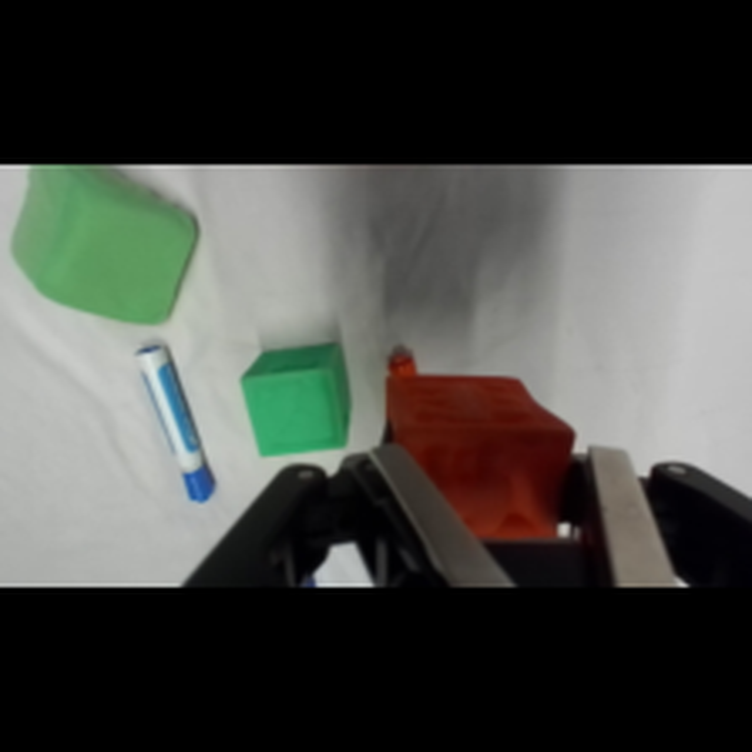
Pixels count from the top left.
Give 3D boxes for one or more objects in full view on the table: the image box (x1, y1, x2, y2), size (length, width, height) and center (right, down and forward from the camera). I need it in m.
green cube: [13, 164, 198, 326]; [0.088, 0.077, 0.045]; [-0.159, -0.078, 0.237] m
green cube: [242, 346, 349, 457]; [0.059, 0.057, 0.050]; [-0.047, 0.012, 0.265] m
blue and white marker: [138, 346, 215, 504]; [0.118, 0.019, 0.015]; [-0.139, 0.036, 0.292] m

